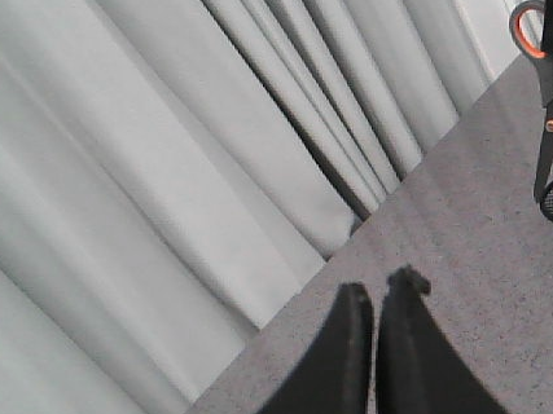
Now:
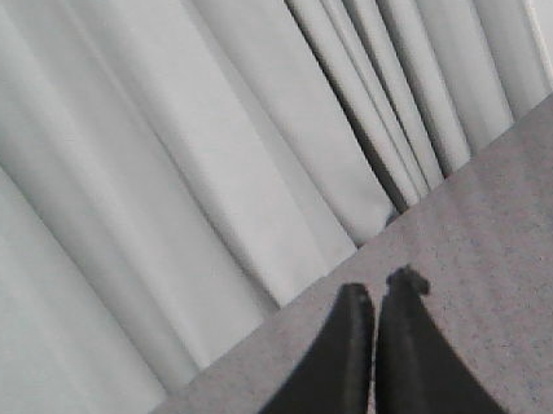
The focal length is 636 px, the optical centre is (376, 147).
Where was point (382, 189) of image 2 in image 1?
[342, 200]
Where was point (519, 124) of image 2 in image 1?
[464, 120]
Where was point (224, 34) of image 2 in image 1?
[170, 75]
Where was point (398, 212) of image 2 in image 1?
[360, 220]
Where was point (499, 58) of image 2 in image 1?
[437, 58]
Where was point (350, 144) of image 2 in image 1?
[306, 162]
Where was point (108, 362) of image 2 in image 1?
[100, 411]
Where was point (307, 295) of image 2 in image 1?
[284, 314]
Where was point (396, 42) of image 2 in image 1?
[338, 57]
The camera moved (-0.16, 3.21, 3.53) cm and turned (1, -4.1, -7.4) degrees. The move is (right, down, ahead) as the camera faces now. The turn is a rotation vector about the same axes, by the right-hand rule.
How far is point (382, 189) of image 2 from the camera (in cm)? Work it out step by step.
Same point in image 1: (342, 200)
Lens distortion: small
Corrected for the turn = (342, 200) rotated by (-1, 4.1, 7.4) degrees = (380, 209)
Disparity in y = 209 - 189 = 20 px
Pixels from centre = 209 - 147 = 62 px
Depth = (focal length · move down - pixels from centre · move ahead) / disparity = (636 · 3.21 - 62 · 3.53) / 20 = (2041.56 - 218.86) / 20 = 1822.7 / 20 = 91.1 cm
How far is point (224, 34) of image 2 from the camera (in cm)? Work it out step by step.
Same point in image 1: (170, 75)
Lens distortion: small
Corrected for the turn = (170, 75) rotated by (-1, 4.1, 7.4) degrees = (229, 65)
Disparity in y = 65 - 34 = 31 px
Pixels from centre = 65 - 147 = -82 px
Depth = (focal length · move down - pixels from centre · move ahead) / disparity = (636 · 3.21 - (-82) · 3.53) / 31 = (2041.56 - (-289.46)) / 31 = 2331.02 / 31 = 75.2 cm
